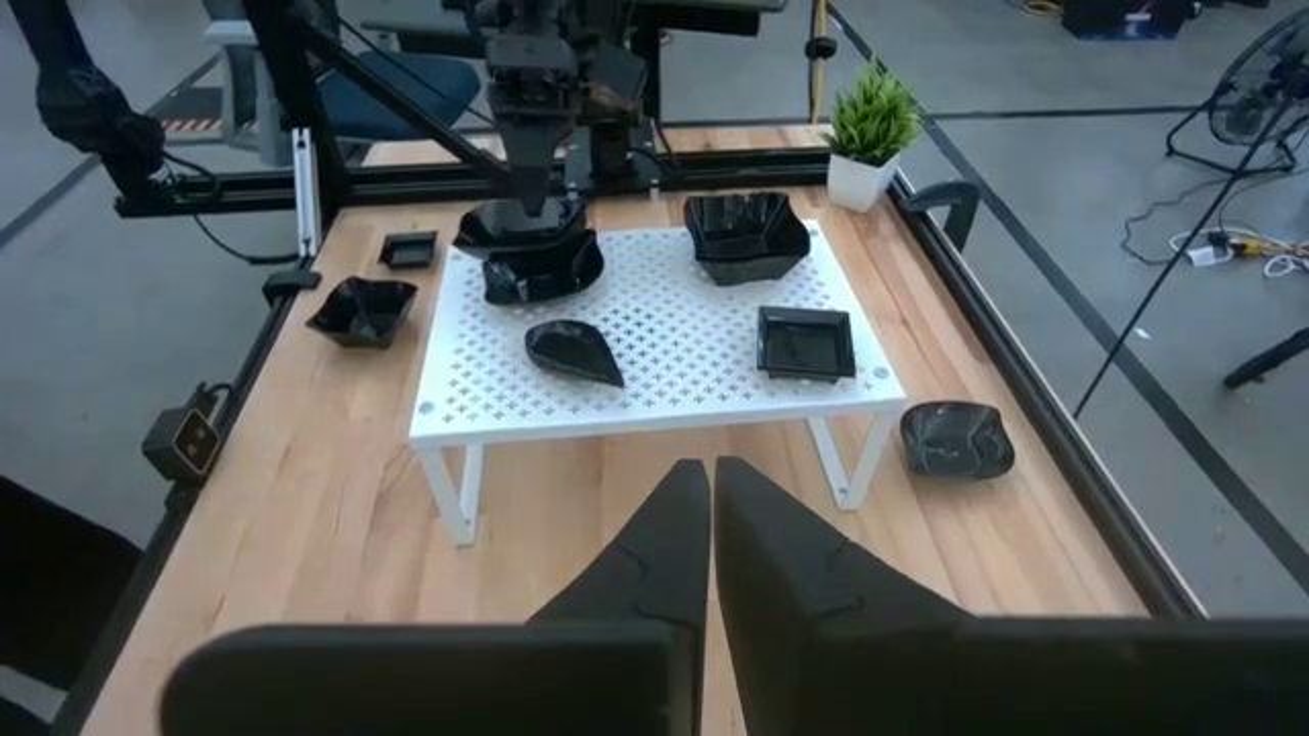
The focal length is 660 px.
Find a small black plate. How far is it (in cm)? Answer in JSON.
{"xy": [806, 344], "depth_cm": 44.1}
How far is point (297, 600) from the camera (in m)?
0.470
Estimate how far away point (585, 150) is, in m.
0.877
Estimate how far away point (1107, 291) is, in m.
2.085
